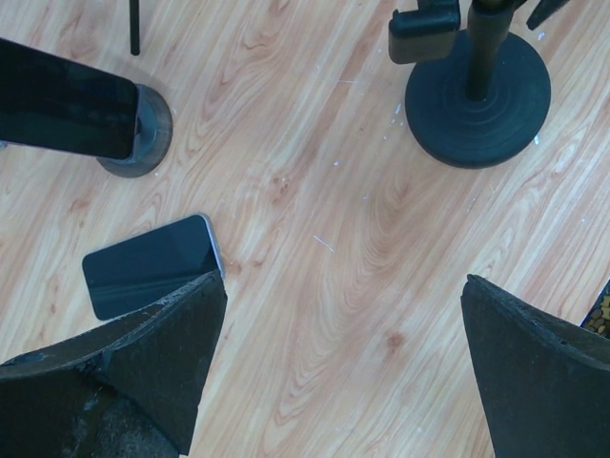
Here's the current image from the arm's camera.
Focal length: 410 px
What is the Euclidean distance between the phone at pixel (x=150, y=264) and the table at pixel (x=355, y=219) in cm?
It's about 20.6 centimeters.
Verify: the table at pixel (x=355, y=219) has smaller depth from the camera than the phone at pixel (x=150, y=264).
Yes.
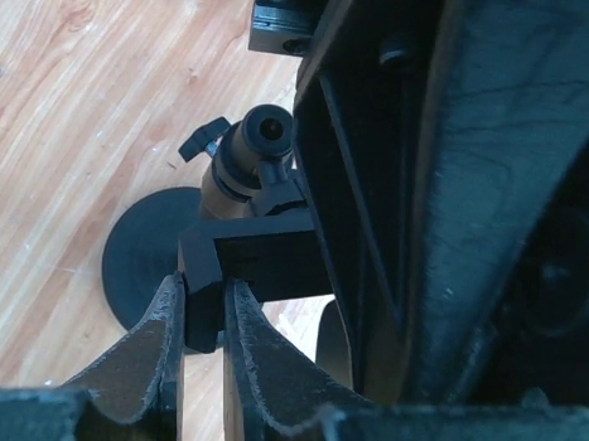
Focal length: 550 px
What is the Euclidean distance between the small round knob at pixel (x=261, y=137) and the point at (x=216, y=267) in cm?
It's about 6.1 centimeters.
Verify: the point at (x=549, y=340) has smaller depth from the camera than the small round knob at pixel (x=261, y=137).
Yes.
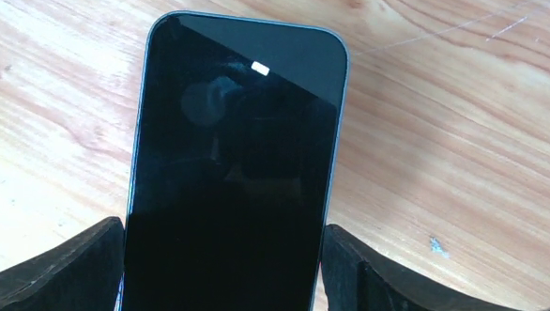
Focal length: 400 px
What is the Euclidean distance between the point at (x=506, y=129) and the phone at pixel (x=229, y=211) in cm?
It's about 13.4 centimeters.
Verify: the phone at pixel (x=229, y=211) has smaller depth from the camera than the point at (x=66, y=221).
Yes.
